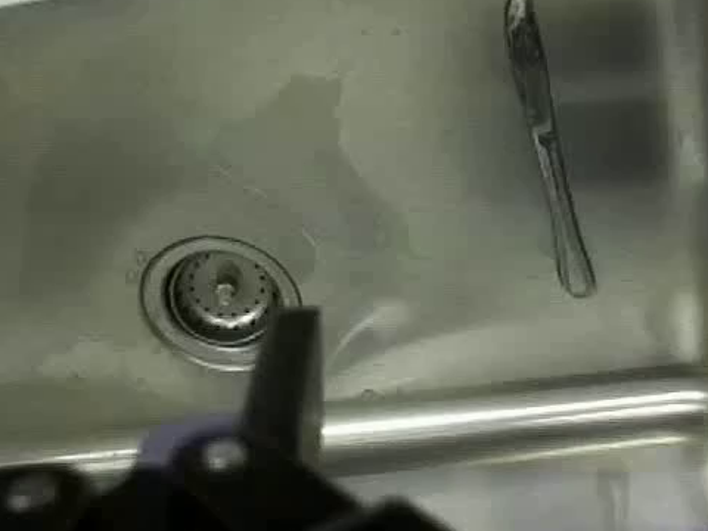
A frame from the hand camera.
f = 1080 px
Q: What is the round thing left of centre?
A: It is a drain with a strainer basket in it.
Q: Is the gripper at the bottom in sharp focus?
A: No, the gripper at the bottom looks dark and blurry.
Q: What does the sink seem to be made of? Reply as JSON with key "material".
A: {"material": "stainless steel"}
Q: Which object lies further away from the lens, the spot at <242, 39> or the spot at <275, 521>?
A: Comparing the spot at <242, 39> with the spot at <275, 521>, the object at greater depth is the spot at <242, 39>.
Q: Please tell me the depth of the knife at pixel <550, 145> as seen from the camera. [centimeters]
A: The knife at pixel <550, 145> lies at roughly 66.9 centimetres from the camera.
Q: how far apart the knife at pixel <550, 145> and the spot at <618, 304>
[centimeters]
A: In the real scene, the knife at pixel <550, 145> and the spot at <618, 304> are separated by 13.6 centimetres, point to point.
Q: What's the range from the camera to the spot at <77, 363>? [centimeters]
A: Relative to the camera, the spot at <77, 363> sits at a depth of 84.0 centimetres.
